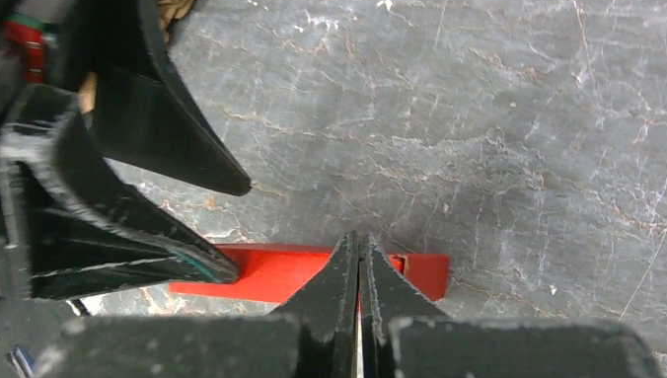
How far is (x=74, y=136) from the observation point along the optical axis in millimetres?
116

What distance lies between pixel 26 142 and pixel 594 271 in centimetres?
23.7

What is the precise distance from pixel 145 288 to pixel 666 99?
1.212 ft

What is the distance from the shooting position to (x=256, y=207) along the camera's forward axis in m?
0.314

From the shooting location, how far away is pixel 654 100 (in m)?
0.216

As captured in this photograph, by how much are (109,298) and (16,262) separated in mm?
235

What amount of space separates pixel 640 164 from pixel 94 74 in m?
0.261

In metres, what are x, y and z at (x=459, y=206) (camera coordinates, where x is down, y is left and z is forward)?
(0.011, -0.075, 0.248)

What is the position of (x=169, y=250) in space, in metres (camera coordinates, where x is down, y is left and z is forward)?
(0.024, 0.065, 0.175)

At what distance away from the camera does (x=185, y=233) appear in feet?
0.570

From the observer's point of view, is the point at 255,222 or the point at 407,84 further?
the point at 255,222

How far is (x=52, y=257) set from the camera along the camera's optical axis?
161 millimetres

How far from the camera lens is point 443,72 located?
0.902ft

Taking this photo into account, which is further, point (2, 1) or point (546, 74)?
point (546, 74)

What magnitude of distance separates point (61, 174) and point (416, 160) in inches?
7.79

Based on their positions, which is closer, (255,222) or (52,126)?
(52,126)

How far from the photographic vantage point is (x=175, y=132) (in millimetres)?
200

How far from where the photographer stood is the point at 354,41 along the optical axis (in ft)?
1.026

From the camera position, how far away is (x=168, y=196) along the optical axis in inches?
14.02

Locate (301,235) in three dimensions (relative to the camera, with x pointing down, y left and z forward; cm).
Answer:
(3.1, 2.1, 29.1)

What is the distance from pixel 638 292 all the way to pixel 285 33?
0.973ft

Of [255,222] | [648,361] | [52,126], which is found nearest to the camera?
[648,361]

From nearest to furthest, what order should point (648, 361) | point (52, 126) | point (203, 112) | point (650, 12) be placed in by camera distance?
point (648, 361), point (52, 126), point (650, 12), point (203, 112)
